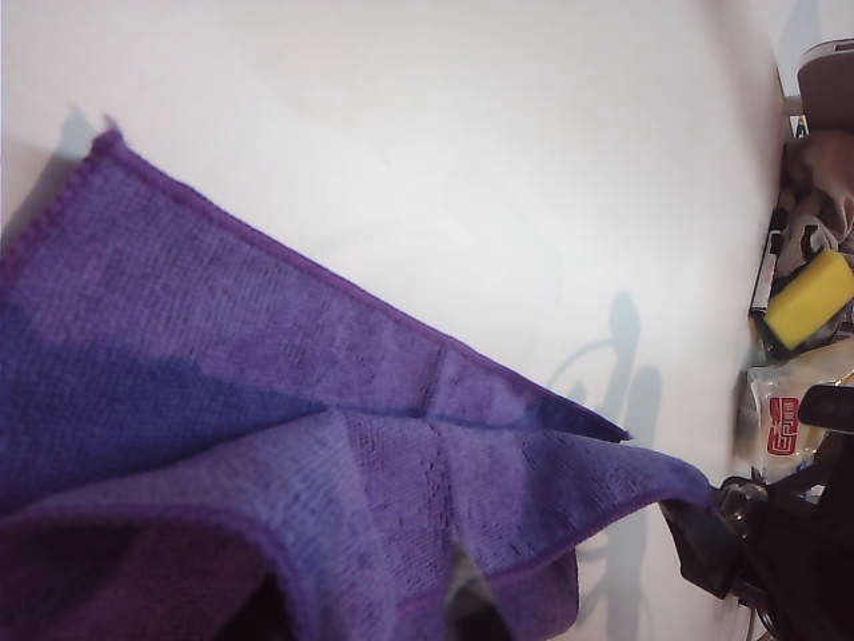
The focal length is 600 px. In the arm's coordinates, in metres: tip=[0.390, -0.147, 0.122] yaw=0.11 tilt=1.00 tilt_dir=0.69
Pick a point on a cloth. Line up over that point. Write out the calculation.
Cloth: pixel (307, 441)
Spot straight below the gripper: (187, 491)
Gap right in the picture ≈ 0.040 m
Gap up in the picture ≈ 0.003 m
Picture right, in the arm's axes = (cos(yaw), sin(yaw)) = (cos(0.11), sin(0.11)) = (0.994, 0.110)
Picture up, in the arm's axes = (-sin(yaw), cos(yaw)) = (-0.110, 0.994)
Move = gap right * picture right + gap up * picture up = 0.040 * (0.994, 0.110) + 0.003 * (-0.110, 0.994) = (0.039, 0.007) m
New position = tip + move = (0.390, -0.147) + (0.039, 0.007) = (0.429, -0.140) m
Distance to move = sqrt(0.039^2 + 0.007^2) = 0.040 m
Lined up before moving (within 0.02 m)? 0.040 >= 0.02, so no
